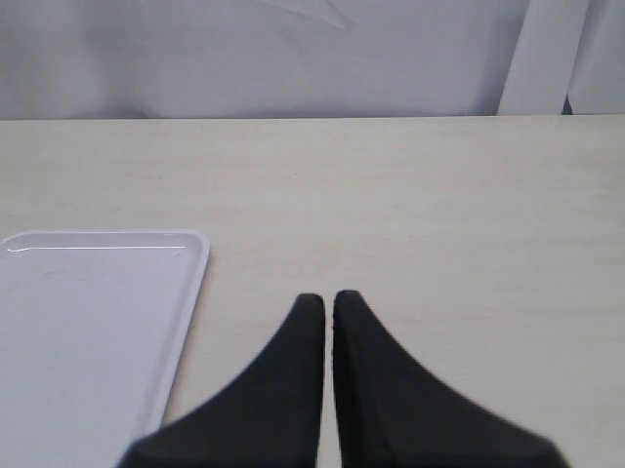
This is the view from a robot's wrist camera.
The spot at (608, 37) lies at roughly 65.5cm from the camera.
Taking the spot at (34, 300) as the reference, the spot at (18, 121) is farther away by 30.8cm.
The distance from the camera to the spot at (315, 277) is 41.5cm.
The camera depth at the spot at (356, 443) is 7.2cm.
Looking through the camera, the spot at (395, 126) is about 69.1cm away.
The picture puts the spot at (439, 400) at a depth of 6.8cm.
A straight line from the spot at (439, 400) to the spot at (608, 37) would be 75.0cm long.
